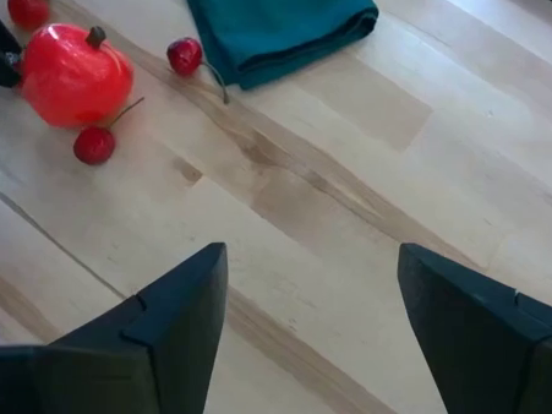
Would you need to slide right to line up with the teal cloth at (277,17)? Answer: no
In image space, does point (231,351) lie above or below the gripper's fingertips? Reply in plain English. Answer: In the photo, point (231,351) is below the gripper's fingertips.
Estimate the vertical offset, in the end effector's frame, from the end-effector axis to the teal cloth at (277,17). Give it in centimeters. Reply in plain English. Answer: In the tool frame, the vertical correction needed to align with the teal cloth at (277,17) is 7.3 cm up.
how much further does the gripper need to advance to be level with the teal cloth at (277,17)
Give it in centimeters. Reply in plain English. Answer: The approach depth from the fingertips to the teal cloth at (277,17) is about 20.4 cm.
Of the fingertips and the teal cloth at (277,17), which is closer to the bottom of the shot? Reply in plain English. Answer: The fingertips are closer to the bottom edge than the teal cloth at (277,17).
